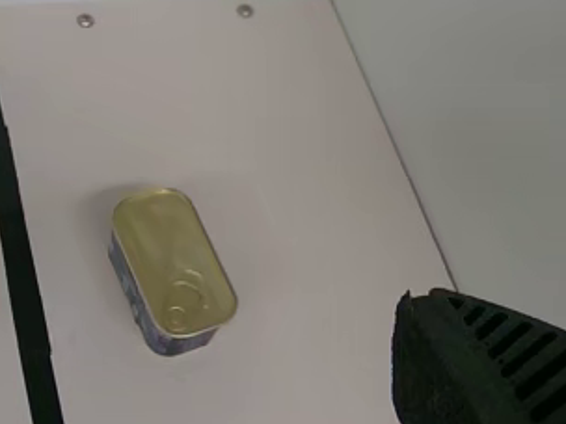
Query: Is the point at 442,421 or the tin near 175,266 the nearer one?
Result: the point at 442,421
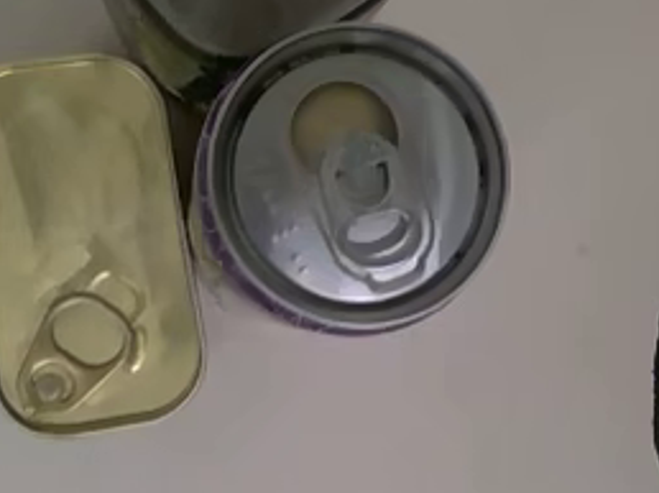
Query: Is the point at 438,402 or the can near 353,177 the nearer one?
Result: the can near 353,177
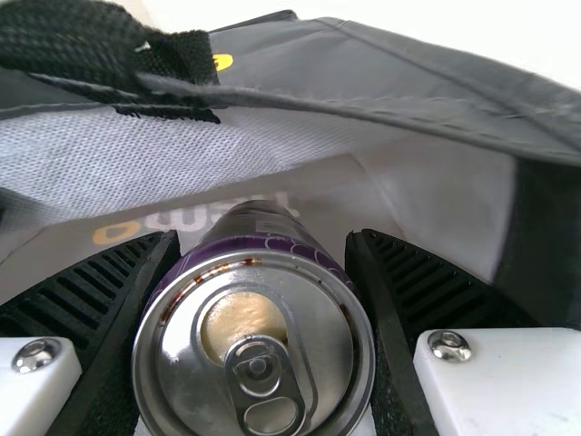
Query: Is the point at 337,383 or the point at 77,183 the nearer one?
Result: the point at 337,383
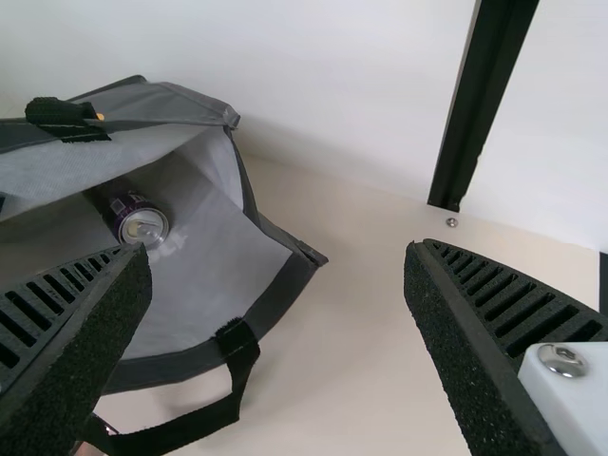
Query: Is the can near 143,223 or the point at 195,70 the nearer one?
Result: the can near 143,223
